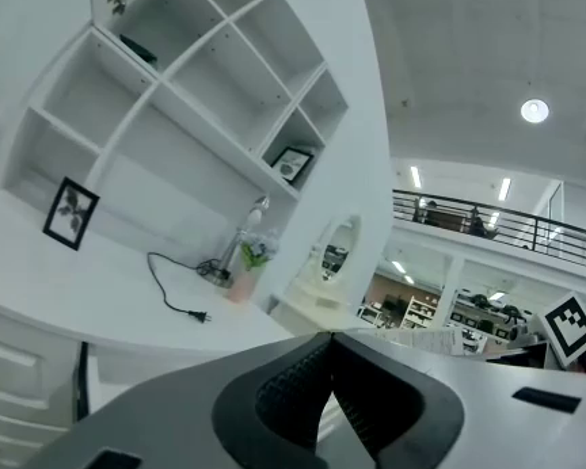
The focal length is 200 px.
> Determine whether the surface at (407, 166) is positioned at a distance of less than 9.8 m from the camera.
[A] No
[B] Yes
[B] Yes
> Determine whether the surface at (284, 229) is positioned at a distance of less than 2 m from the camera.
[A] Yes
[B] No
[A] Yes
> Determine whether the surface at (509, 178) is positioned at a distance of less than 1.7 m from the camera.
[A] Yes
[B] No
[B] No
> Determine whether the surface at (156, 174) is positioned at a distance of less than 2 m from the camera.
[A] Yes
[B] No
[A] Yes
